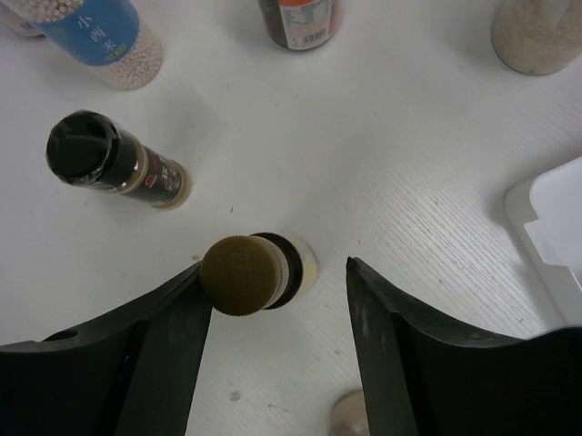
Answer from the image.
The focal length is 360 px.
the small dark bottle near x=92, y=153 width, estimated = 3.5cm
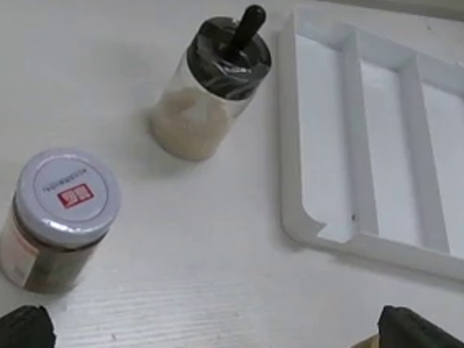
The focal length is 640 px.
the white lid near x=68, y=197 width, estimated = 6.1cm
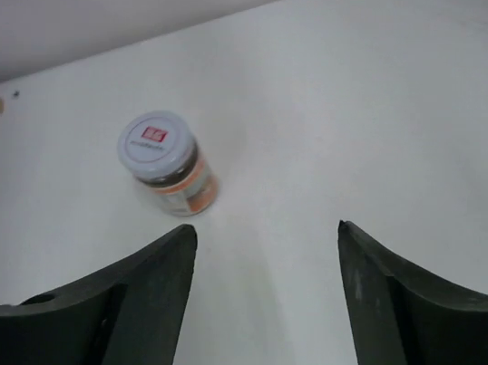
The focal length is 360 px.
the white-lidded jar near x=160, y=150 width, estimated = 5.5cm
